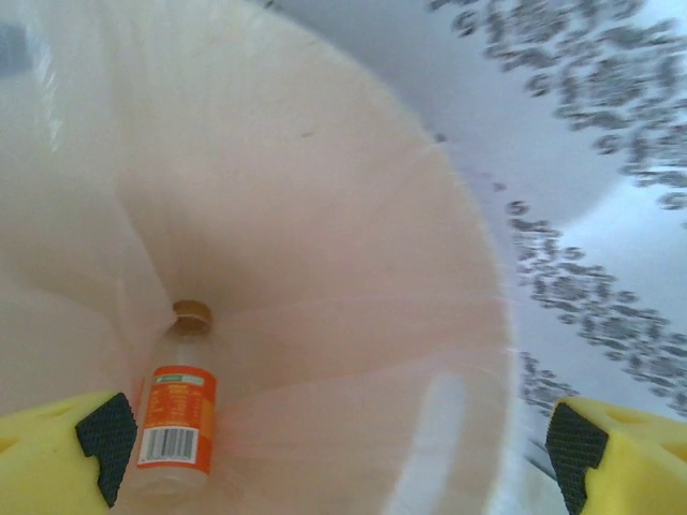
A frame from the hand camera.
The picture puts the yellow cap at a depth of 34 centimetres.
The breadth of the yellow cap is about 3 centimetres.
